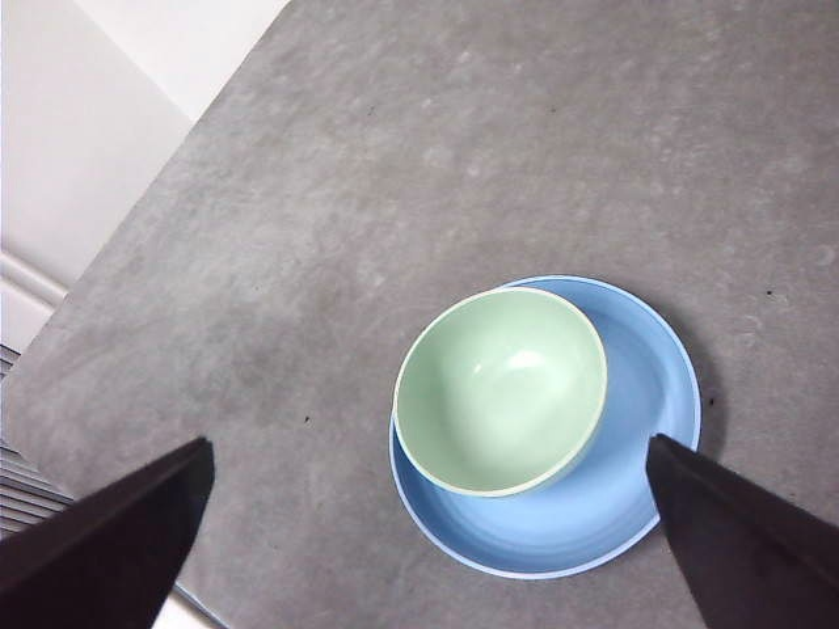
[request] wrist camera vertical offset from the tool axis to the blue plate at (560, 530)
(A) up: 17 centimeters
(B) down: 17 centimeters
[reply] B
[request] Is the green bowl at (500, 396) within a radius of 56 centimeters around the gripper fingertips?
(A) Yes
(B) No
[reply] A
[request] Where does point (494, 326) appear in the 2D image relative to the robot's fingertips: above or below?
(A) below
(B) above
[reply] B
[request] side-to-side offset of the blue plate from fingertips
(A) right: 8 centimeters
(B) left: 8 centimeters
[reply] A
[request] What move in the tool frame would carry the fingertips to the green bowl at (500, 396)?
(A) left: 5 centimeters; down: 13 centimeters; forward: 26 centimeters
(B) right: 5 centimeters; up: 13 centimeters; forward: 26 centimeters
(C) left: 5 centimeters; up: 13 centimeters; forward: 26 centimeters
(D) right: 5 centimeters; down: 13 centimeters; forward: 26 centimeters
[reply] D
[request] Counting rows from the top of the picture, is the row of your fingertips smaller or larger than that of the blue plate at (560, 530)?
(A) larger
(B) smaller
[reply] B
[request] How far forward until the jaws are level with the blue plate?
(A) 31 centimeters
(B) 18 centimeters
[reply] B
